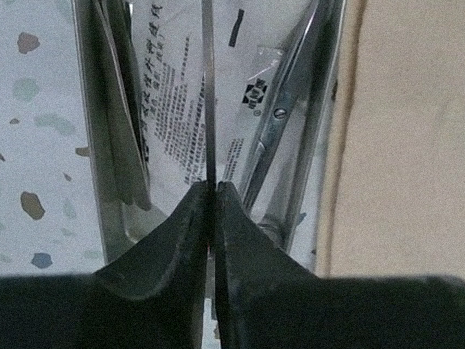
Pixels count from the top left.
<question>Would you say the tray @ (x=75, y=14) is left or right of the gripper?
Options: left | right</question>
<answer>left</answer>
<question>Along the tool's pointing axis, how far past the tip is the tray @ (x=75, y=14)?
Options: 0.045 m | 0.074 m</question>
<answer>0.045 m</answer>
